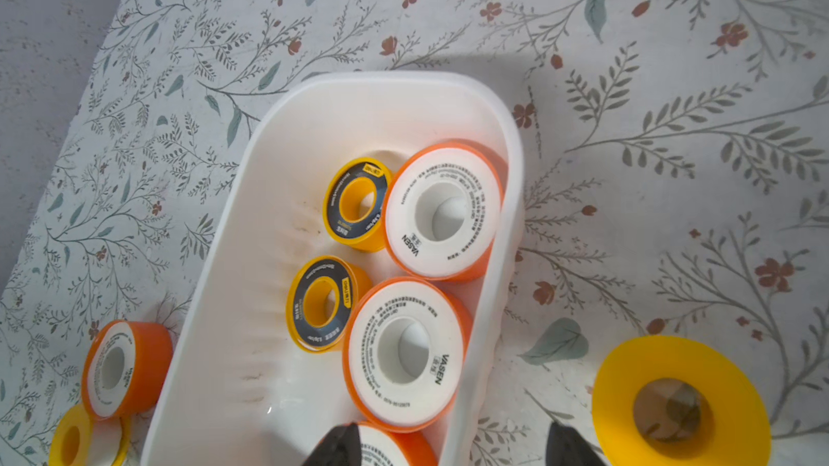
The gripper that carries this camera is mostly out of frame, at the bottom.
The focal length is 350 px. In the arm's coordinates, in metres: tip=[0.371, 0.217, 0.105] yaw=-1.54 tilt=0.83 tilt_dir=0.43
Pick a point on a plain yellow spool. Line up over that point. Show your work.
Plain yellow spool: pixel (678, 418)
Where the gripper would land: (522, 408)
Error right in the image ≈ 0.069 m
Error up in the image ≈ 0.000 m
Image right, in the arm's axes = (cos(yaw), sin(yaw)) = (cos(-1.54), sin(-1.54)) = (0.031, -1.000)
Image up, in the arm's axes = (-sin(yaw), cos(yaw)) = (1.000, 0.031)
Move = error right * image right + error up * image up = 0.069 * (0.031, -1.000) + 0.000 * (1.000, 0.031) = (0.002, -0.069) m
New position = tip + move = (0.371, 0.217) + (0.002, -0.069) = (0.373, 0.148) m
Distance to move = sqrt(0.002^2 + (-0.069)^2) = 0.069 m
Lined up before the move (within 0.02 m)? 0.069 >= 0.02, so no
